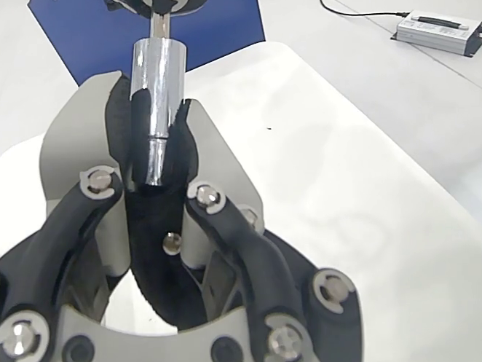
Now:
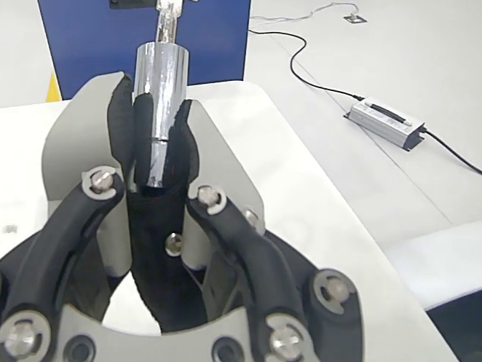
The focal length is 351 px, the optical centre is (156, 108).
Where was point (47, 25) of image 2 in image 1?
[56, 44]
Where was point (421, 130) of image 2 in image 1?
[481, 30]
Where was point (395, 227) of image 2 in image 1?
[474, 143]
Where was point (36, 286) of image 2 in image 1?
on the gripper
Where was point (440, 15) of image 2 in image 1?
out of view
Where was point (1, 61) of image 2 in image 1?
[36, 80]
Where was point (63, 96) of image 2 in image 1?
hidden
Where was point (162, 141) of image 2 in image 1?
moved
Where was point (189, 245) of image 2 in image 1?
on the gripper
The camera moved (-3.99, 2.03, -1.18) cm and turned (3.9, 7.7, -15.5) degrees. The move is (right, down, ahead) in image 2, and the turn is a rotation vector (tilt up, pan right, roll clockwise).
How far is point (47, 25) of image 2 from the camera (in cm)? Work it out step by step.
Match in image 1: (56, 44)
Lens distortion: small
Corrected for the turn = (56, 44) rotated by (-3.9, -7.7, 15.5) degrees = (24, 34)
Parallax in x = 24 - 47 = -23 px
Pixels from centre = 24 - 156 = -132 px
Depth = (focal length · move right - pixels from centre · move ahead) / parallax = (351 · (-3.99) - (-132) · (-1.18)) / (-23) = (-1400.49 - 155.76) / (-23) = -1556.25 / (-23) = 67.7 cm
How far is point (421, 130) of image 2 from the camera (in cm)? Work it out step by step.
Match in image 1: (481, 30)
Lens distortion: too large to triangulate
Depth by eye ≈ 140.5 cm
